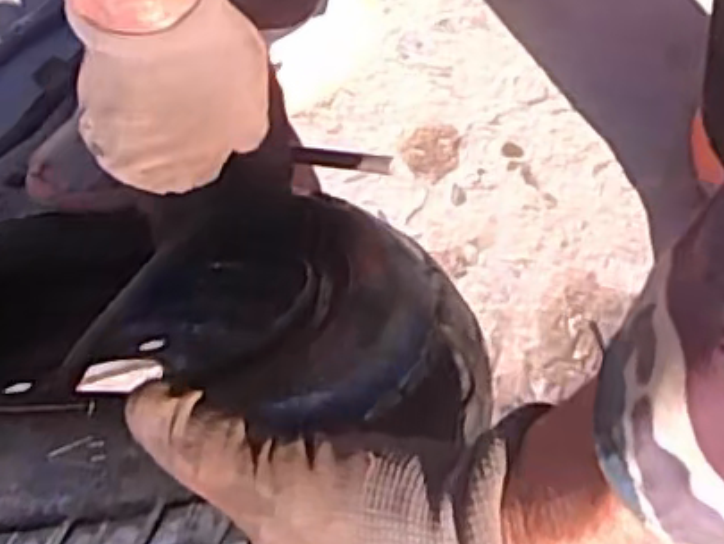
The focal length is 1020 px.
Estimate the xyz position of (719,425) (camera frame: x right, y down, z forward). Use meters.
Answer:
(0.075, 0.032, 0.226)

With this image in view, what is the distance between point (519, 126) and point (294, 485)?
44.1 cm

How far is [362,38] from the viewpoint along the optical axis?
0.723 m

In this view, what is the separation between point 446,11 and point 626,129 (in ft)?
0.515

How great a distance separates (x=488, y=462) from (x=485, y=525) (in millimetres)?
17

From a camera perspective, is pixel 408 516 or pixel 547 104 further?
pixel 547 104

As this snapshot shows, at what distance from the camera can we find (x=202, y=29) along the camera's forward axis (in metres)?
0.422

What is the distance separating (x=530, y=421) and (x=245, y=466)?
0.083 m

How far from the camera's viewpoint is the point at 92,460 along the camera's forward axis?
1.050 ft

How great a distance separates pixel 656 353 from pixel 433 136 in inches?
18.03

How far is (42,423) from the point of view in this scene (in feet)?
1.066

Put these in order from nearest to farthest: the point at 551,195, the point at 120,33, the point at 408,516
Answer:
the point at 408,516 < the point at 120,33 < the point at 551,195

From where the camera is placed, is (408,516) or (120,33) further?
(120,33)

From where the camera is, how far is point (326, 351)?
1.374ft

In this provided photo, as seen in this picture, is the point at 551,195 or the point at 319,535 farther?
the point at 551,195

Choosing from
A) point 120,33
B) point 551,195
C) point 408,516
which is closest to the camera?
point 408,516

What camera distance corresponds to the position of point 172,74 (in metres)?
0.426

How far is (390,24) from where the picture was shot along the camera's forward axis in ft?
2.404

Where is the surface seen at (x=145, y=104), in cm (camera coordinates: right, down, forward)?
(-9.4, -7.3, 43.5)

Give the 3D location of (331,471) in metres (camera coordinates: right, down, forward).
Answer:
(-0.009, 0.057, 0.295)

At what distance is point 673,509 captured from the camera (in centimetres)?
24.2

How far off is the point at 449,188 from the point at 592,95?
0.126 meters

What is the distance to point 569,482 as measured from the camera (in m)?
0.265
